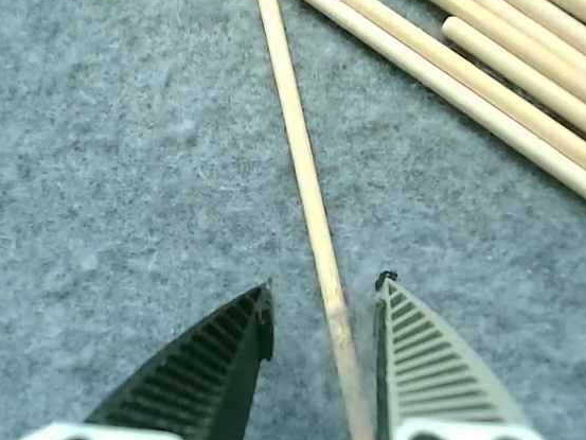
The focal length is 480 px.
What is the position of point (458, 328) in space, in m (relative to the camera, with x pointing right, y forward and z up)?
(0.045, 0.131, -0.029)

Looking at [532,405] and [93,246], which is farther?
[93,246]

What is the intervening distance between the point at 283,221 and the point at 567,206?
0.077m

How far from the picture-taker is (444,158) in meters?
0.136

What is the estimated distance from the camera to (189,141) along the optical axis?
0.480 ft

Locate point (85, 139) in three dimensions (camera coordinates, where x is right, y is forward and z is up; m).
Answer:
(-0.066, 0.151, 0.025)

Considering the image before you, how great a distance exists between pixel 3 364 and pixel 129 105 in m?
0.090

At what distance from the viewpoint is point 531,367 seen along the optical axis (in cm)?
12.7

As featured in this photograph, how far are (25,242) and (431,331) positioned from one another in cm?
12.5

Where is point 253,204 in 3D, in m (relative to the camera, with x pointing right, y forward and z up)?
(-0.012, 0.142, 0.005)

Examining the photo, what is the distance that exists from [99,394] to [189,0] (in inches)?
4.88

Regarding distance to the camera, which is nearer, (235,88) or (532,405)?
(532,405)

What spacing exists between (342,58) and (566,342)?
99 mm

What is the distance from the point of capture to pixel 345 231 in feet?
0.451

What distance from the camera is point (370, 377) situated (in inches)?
5.20

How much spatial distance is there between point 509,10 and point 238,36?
0.253 ft

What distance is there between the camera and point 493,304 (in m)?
0.130

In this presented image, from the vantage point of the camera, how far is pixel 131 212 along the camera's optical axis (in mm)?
146

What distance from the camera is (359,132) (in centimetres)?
14.0

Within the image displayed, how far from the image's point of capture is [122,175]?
0.486ft
